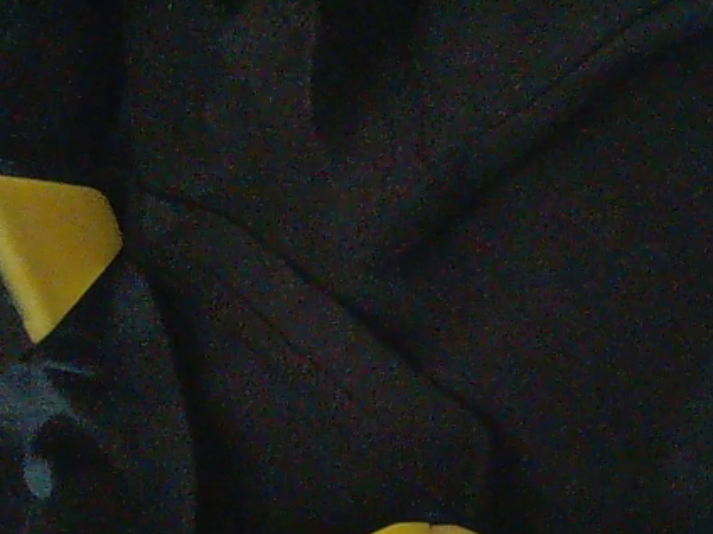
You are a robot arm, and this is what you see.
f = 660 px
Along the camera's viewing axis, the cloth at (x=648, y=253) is 9.5 cm out.
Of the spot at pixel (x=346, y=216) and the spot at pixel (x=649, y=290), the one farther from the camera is the spot at pixel (x=346, y=216).
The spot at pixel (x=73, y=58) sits 16.6 cm from the camera.
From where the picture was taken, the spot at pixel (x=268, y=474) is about 14.2 cm away.
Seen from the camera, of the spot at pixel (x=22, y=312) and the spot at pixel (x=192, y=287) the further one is the spot at pixel (x=192, y=287).
